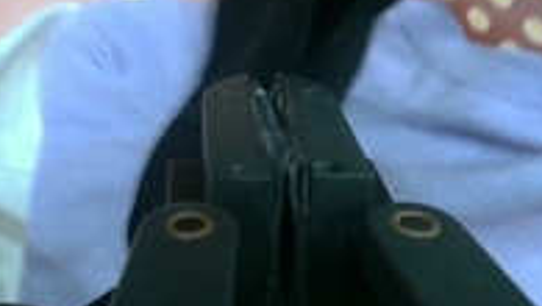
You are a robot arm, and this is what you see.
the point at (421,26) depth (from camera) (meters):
0.205
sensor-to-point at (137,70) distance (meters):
0.203
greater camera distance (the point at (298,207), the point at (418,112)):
point at (418,112)
